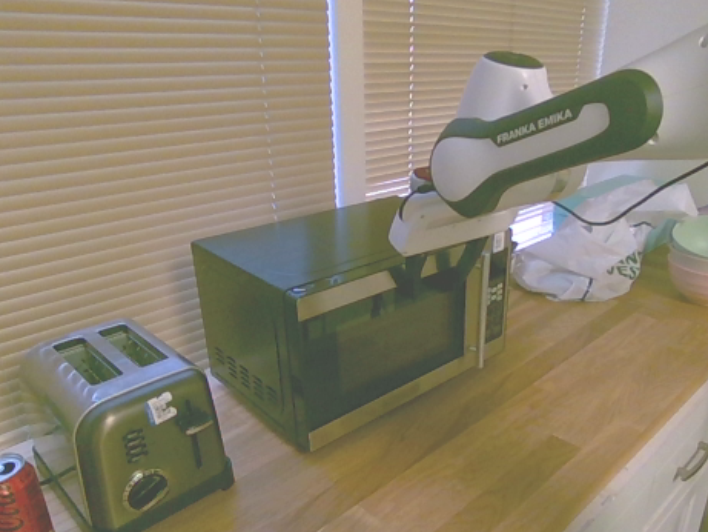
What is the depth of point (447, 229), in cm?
79.3
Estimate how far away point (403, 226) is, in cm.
75.6
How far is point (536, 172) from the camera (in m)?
0.540
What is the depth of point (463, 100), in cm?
69.9
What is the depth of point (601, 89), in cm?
47.7
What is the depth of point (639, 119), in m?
0.462
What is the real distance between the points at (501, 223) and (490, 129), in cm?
29.7
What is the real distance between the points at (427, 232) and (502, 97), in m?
0.191
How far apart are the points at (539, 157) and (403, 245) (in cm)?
27.0
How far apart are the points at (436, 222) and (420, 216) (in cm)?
3.8
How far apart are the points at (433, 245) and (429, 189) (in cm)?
8.5
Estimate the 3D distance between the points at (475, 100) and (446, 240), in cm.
19.3
